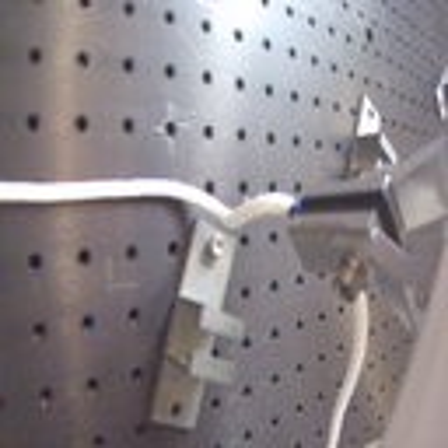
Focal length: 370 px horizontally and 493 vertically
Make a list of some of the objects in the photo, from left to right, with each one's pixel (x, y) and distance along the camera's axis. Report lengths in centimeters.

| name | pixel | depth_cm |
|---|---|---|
| silver metal bracket | [197, 320] | 17.6 |
| silver metal bracket | [369, 152] | 28.0 |

